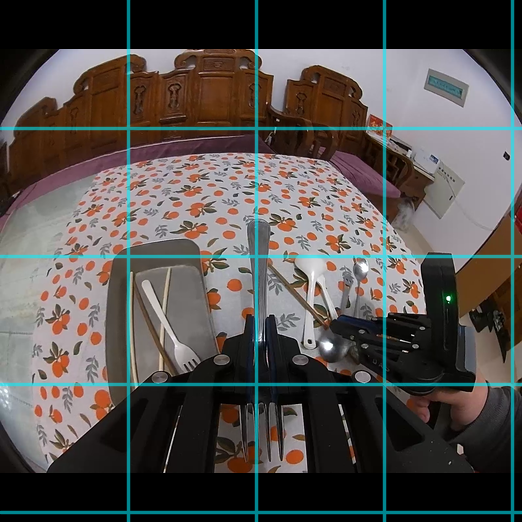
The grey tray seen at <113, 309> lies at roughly 0.18 m from the camera.
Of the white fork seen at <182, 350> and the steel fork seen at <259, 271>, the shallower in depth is the steel fork.
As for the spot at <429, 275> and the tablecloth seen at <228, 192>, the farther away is the tablecloth seen at <228, 192>.
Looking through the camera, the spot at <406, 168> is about 0.92 m away.
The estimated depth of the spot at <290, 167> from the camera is 0.58 m.
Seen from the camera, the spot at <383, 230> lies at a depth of 0.45 m.
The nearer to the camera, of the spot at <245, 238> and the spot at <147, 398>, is the spot at <147, 398>.
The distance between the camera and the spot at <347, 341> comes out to 0.26 m.
